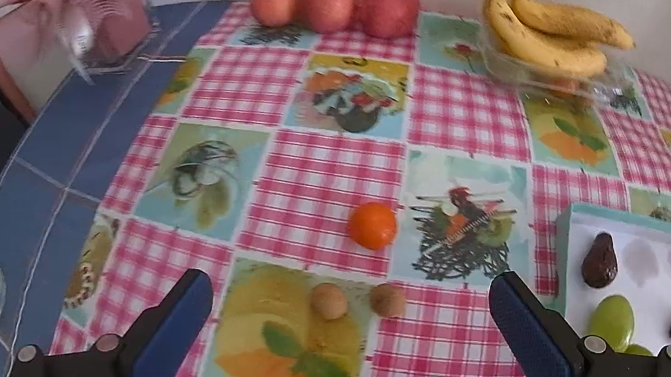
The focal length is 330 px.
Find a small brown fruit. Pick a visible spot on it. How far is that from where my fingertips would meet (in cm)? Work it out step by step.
Where the fingertips would meet: at (347, 260), depth ≈ 13.1 cm
Small brown fruit: at (386, 297), depth ≈ 21.0 cm
Ahead = object depth - fingertip depth = 21.0 - 13.1 = 7.9 cm
Right of the fingertips ≈ 2.6 cm
Down from the fingertips ≈ 4.7 cm
Total distance = sqrt(ahead^2 + right^2 + down^2) = sqrt(7.9^2 + 2.6^2 + 4.7^2) = 9.6 cm
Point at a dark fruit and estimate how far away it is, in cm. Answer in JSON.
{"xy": [600, 263], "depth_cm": 20.0}
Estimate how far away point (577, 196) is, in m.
0.259
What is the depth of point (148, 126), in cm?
32.7
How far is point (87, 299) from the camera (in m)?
0.222
